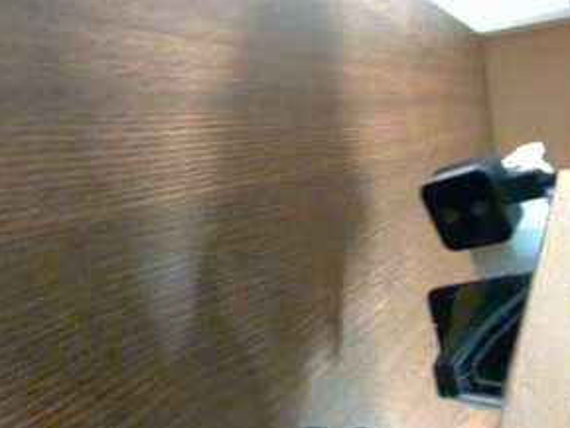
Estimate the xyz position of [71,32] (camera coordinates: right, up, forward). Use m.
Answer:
(-0.063, 0.054, 0.199)

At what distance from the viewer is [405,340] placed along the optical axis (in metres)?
0.45

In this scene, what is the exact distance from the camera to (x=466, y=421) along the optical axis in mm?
594

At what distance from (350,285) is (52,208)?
0.22m

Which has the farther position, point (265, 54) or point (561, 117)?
point (561, 117)

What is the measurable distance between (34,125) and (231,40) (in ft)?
0.39

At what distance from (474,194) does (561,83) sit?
605 mm

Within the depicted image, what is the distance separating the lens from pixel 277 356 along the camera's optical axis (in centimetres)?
28.7

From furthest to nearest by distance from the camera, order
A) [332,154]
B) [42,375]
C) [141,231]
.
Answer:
[332,154]
[141,231]
[42,375]

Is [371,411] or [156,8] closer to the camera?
[156,8]

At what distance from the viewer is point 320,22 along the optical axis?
371 mm

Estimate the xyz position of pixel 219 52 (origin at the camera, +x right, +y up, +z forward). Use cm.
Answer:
(-2.6, 6.7, 27.1)

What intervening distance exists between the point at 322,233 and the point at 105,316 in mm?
165

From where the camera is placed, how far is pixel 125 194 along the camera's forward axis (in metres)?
0.21

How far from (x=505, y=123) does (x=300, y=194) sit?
2.110 feet

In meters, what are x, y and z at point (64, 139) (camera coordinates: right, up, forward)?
(-0.063, 0.021, 0.191)

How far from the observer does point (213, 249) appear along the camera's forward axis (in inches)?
9.98

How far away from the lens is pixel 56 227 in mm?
186

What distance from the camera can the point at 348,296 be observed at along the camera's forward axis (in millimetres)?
367

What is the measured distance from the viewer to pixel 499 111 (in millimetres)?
873

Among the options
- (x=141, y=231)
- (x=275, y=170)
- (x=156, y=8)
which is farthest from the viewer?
(x=275, y=170)

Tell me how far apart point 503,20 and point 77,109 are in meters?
0.74

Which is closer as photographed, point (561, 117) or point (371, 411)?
point (371, 411)
